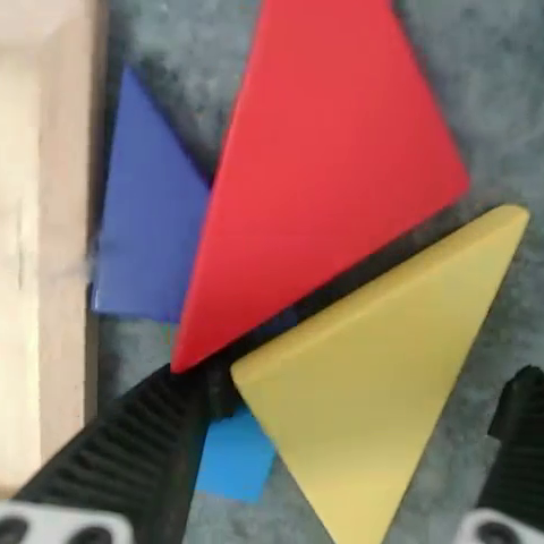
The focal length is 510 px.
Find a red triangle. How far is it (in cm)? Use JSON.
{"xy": [340, 155], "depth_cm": 10.3}
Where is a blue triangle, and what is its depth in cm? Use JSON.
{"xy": [155, 201], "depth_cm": 10.6}
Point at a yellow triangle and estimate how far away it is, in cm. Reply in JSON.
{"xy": [347, 391], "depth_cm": 11.2}
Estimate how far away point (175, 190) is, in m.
0.106
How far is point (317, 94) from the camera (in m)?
0.099
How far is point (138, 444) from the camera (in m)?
0.091
